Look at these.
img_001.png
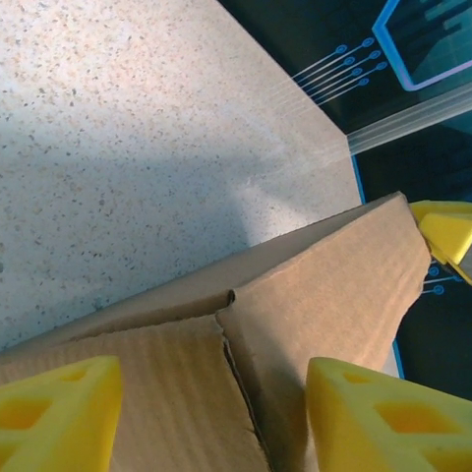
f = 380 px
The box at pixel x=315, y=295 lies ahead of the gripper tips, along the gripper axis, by 4 cm.
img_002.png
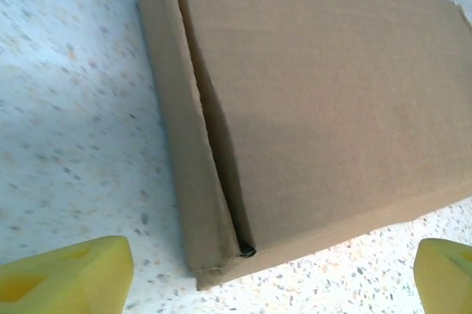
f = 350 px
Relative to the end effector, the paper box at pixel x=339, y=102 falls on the right.
